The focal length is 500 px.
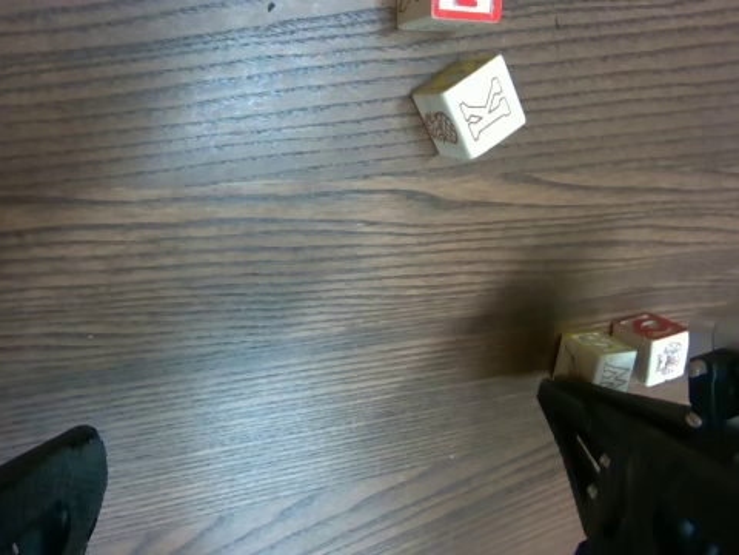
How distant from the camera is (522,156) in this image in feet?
0.812

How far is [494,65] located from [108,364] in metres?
0.197

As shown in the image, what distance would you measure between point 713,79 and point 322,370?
0.874ft

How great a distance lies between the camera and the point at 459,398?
0.921ft

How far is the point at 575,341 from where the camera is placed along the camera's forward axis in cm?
28.9

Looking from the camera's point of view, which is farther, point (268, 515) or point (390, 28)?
point (268, 515)

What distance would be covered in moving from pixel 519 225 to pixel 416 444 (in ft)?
0.433

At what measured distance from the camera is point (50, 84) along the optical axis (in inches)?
6.61

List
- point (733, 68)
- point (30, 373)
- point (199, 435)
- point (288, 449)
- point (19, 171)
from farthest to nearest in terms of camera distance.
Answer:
point (733, 68) > point (288, 449) > point (199, 435) > point (30, 373) > point (19, 171)

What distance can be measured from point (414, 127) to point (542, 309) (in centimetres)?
13.0

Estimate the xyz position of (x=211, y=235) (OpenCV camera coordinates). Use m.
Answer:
(-0.065, -0.017, 0.203)

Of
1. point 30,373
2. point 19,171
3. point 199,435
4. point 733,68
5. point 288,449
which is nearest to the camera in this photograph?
point 19,171

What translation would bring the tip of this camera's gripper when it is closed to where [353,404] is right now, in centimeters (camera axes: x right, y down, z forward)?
(-0.5, 3.1, 16.0)

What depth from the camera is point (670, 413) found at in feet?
0.739

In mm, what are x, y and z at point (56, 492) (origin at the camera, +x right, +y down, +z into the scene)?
(-48, 33, 74)

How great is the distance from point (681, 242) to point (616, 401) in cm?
12.6

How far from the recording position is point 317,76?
0.657 ft

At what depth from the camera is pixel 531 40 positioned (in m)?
0.231

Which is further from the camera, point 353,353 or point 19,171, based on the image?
point 353,353

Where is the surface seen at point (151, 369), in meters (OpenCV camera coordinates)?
(-0.093, 0.039, 0.211)

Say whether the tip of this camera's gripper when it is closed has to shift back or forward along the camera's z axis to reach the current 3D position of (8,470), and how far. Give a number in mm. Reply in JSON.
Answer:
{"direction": "back", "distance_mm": 25}

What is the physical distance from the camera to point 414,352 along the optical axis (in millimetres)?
260

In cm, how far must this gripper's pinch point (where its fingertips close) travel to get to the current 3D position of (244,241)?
13.4

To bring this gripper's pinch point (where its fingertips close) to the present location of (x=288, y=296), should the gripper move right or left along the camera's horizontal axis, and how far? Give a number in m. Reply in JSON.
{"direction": "left", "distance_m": 0.033}

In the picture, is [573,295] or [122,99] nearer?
[122,99]

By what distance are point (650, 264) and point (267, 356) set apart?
0.234m

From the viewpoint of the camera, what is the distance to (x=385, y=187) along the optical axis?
22.5cm
